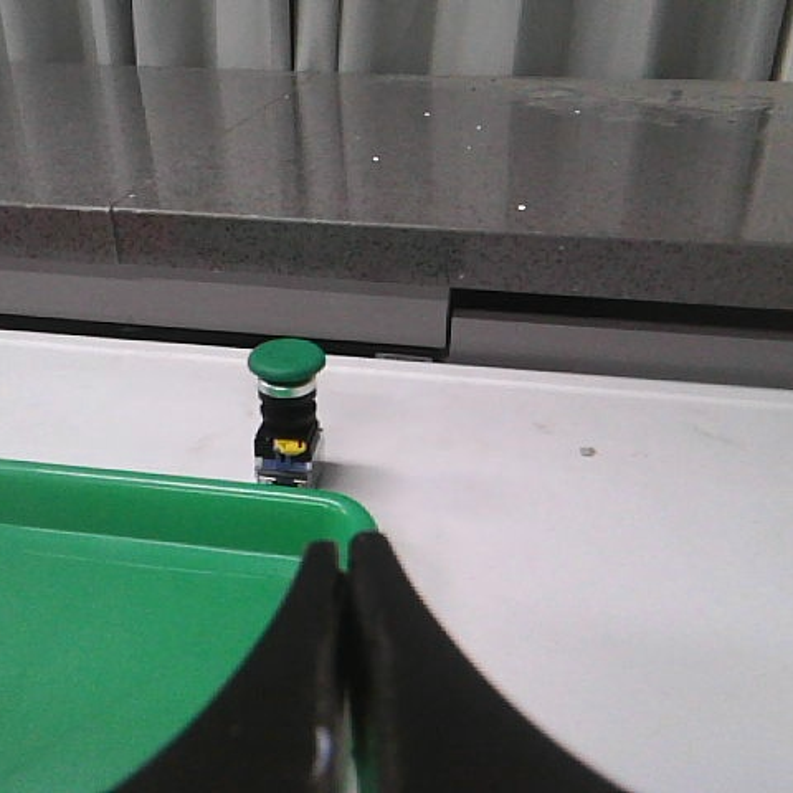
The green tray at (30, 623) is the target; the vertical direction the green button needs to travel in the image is down.
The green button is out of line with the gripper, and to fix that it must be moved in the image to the right.
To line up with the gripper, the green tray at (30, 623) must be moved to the right in this image.
